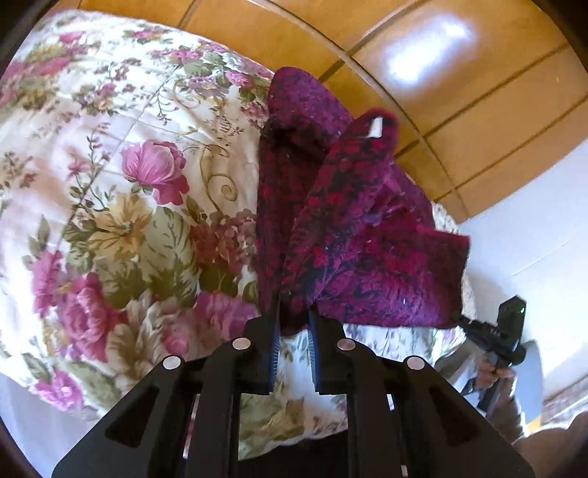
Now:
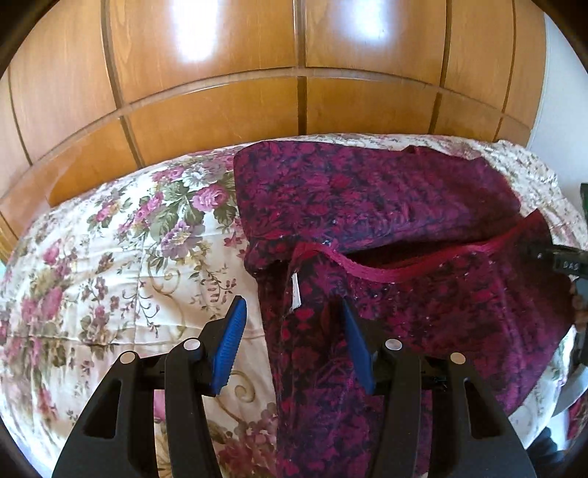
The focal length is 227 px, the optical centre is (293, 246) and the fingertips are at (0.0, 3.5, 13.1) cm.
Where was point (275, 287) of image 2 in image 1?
[276, 147]
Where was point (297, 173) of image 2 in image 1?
[319, 103]
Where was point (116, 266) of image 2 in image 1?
[144, 68]
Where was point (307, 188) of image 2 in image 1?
[321, 113]
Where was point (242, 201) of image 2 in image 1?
[279, 91]
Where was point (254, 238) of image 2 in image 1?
[288, 110]
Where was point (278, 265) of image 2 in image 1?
[288, 134]
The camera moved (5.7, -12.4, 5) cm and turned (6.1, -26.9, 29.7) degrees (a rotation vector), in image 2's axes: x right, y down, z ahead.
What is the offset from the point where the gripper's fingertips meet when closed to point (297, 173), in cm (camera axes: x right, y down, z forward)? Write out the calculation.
Match in image 1: (319, 103)
Lens distortion: too large to triangulate
Depth by eye ~ 22.0 cm
Right of the camera ~ 0.4 cm
Down from the camera ~ -7.3 cm
From the fingertips = (right, down, depth) - fingertips = (0.4, -7.3, 22.0) - (0.0, 3.5, 13.1) = (0.4, -10.8, 8.9) cm
Is that point where the fingertips would close? no
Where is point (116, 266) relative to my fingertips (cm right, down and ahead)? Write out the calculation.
Match in image 1: (144, 68)
Lens distortion: too large to triangulate
Depth by eye ~ 21.9 cm
Right of the camera ~ -22.2 cm
Down from the camera ~ 2.4 cm
From the fingertips = (right, down, depth) - fingertips = (-22.2, 2.4, 21.9) - (0.0, 3.5, 13.1) = (-22.2, -1.1, 8.8) cm
Is that point where the fingertips would close? no
